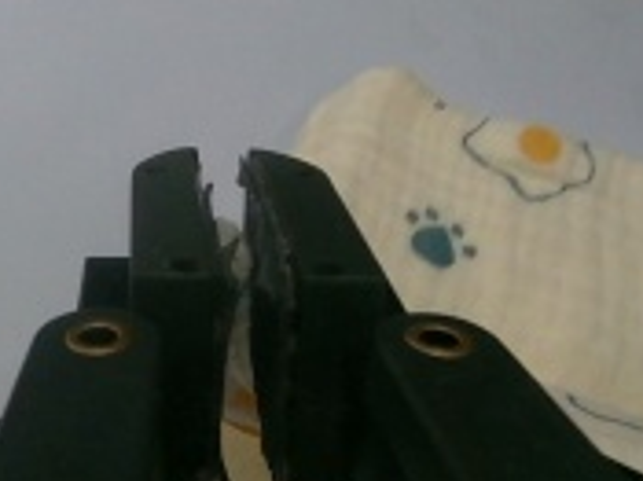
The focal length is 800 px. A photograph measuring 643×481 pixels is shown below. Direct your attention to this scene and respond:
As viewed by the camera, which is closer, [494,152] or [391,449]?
[391,449]

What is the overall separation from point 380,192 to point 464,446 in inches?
5.19

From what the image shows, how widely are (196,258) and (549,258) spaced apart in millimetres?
129

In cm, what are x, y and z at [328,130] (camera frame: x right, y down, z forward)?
(0.1, -2.8, 20.8)

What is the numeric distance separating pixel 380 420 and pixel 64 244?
0.121m

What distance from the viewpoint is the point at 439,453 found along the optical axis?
6.6 cm

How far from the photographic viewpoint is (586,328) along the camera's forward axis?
18.9 cm

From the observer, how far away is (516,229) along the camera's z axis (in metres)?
0.199

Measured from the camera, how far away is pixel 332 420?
3.47 inches

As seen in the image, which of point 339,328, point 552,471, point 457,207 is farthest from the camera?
point 457,207

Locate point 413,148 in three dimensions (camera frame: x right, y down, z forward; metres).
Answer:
(0.022, -0.023, 0.206)

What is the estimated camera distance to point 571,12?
0.256 meters

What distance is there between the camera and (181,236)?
0.296 ft

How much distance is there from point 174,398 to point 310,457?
16 mm

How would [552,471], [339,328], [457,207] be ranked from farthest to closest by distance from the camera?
[457,207] > [339,328] > [552,471]

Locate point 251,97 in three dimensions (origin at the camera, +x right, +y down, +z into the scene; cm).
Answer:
(-1.9, -3.9, 21.5)

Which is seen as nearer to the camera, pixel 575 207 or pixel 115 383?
pixel 115 383

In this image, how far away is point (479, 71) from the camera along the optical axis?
9.22 inches

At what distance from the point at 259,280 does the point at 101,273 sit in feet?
0.065

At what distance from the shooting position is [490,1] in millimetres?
253

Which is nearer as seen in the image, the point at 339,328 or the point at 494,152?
the point at 339,328

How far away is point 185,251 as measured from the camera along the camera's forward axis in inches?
3.42

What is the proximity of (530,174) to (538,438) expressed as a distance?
14.6 centimetres
